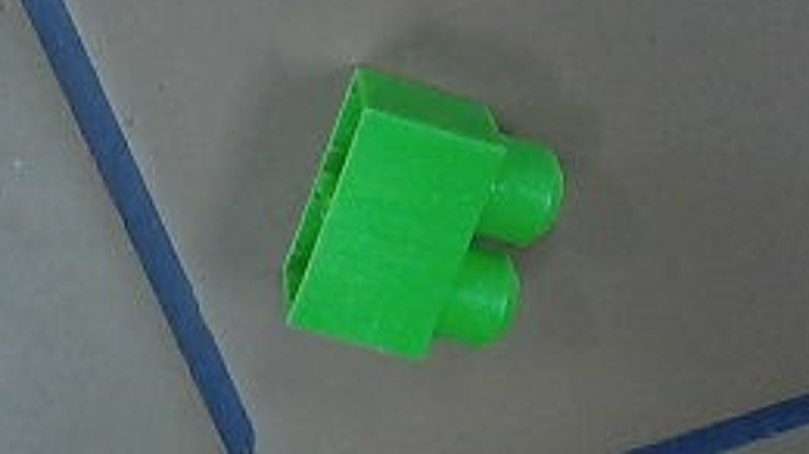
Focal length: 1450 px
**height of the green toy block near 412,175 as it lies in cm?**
About 3.3 centimeters.

